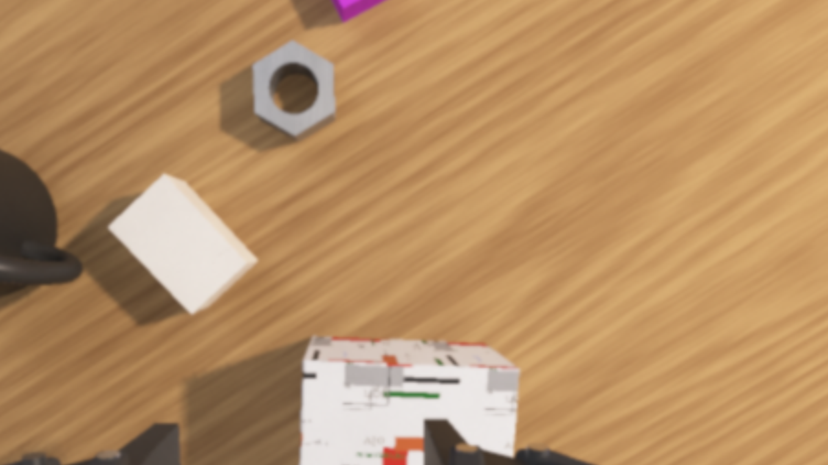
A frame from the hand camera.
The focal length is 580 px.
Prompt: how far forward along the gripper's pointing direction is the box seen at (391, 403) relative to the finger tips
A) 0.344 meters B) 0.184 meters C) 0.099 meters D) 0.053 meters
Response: C)

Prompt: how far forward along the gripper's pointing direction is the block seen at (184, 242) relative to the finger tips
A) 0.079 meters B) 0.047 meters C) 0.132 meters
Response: C)

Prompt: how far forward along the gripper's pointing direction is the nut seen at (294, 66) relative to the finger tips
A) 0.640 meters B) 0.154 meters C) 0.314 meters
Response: B)

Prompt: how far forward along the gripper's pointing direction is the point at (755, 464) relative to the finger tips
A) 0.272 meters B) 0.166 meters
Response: B)

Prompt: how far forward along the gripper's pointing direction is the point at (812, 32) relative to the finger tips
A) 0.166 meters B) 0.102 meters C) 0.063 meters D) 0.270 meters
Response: A)

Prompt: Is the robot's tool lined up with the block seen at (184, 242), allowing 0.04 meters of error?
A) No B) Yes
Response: A)

